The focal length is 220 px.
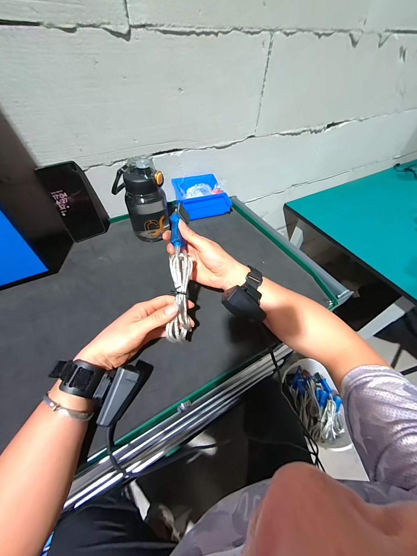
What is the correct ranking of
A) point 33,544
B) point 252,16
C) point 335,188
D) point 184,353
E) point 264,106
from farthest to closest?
point 335,188
point 264,106
point 252,16
point 184,353
point 33,544

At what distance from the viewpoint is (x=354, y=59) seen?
61.5 cm

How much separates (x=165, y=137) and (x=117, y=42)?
162 mm

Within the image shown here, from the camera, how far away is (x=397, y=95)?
807 millimetres

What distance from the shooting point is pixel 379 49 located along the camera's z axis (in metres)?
0.630

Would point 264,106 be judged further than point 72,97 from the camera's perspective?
Yes

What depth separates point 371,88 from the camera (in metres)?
0.717

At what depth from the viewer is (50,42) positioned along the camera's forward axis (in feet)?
1.082

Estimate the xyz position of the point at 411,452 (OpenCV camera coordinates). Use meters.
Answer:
(0.191, 0.165, 0.205)

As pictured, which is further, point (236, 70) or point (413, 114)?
point (413, 114)

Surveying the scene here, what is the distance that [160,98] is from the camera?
0.445 meters

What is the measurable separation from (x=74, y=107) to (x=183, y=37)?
238 millimetres

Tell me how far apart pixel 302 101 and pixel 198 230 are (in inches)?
19.23

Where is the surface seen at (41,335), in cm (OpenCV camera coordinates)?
(-28.0, 9.6, 36.5)

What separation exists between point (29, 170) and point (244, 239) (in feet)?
1.548

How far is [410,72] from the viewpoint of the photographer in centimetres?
76.5

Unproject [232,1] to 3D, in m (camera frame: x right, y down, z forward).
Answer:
(0.045, -0.513, 0.403)

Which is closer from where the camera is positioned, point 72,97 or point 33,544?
point 33,544

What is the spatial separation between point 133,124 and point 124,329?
42.6 cm

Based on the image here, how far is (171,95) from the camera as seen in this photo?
45.2 cm

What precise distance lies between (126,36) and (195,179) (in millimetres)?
291

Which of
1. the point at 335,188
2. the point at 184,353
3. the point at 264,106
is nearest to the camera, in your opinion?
the point at 184,353

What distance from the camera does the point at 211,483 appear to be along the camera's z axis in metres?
0.943
